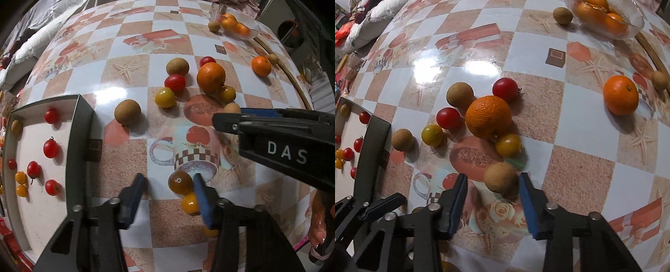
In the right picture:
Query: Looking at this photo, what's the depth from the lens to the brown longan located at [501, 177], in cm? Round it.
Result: 11
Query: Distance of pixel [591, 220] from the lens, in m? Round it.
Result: 0.06
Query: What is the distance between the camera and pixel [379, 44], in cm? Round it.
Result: 23
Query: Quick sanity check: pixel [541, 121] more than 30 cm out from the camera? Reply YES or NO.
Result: NO
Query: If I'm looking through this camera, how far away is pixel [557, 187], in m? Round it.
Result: 0.12
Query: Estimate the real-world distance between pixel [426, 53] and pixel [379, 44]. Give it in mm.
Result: 230
